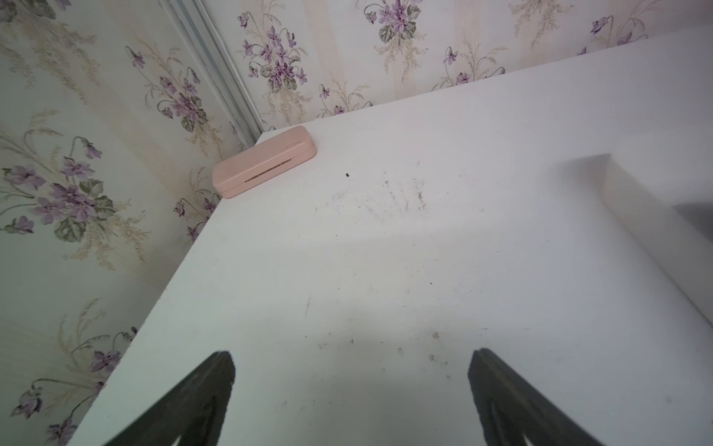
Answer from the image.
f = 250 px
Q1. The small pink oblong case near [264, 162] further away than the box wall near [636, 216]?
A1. Yep

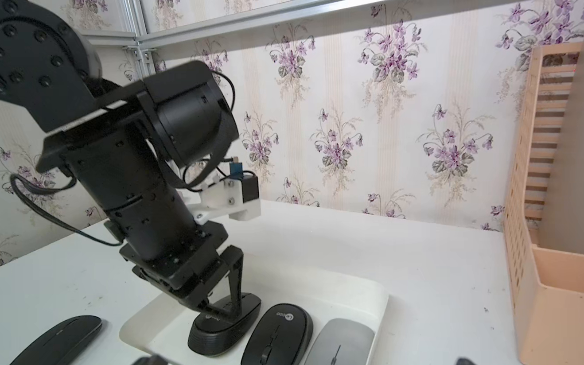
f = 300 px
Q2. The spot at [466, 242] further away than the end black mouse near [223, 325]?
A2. Yep

